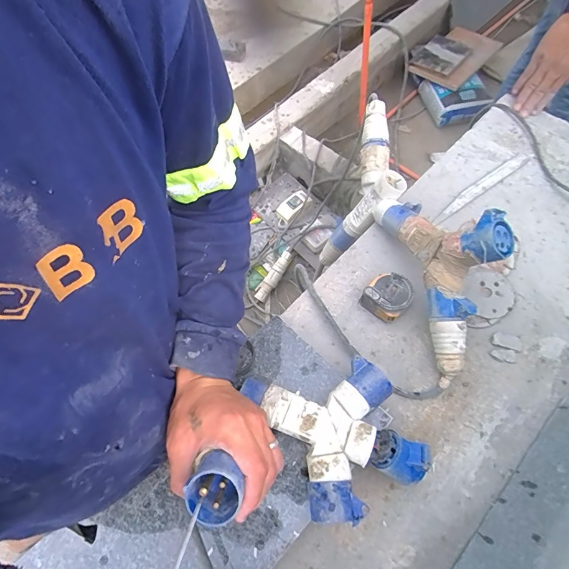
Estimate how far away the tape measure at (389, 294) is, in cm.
57.9
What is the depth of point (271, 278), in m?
1.368
